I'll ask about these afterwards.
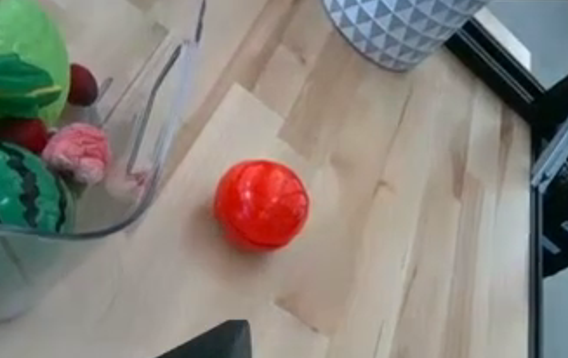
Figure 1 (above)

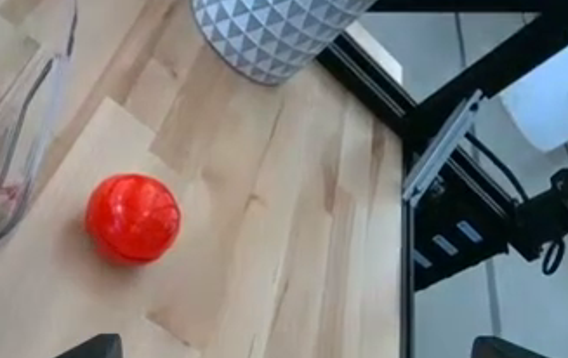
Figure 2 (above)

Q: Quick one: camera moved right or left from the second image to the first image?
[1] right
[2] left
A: 2
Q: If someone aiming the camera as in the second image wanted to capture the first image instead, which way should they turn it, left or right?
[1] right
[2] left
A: 2
